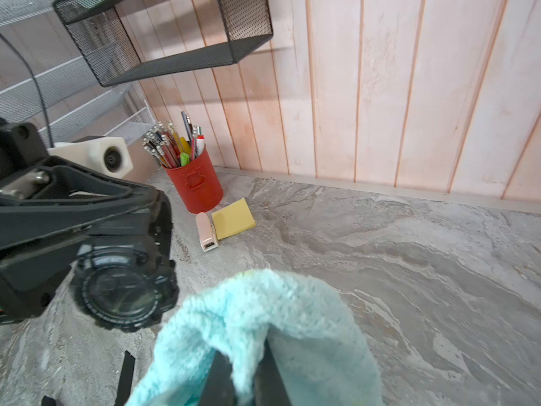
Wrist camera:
From the image, the width of the red pencil cup seen at <194, 179> is estimated at 0.085 metres.
The depth at the red pencil cup seen at <194, 179> is 0.490 metres.
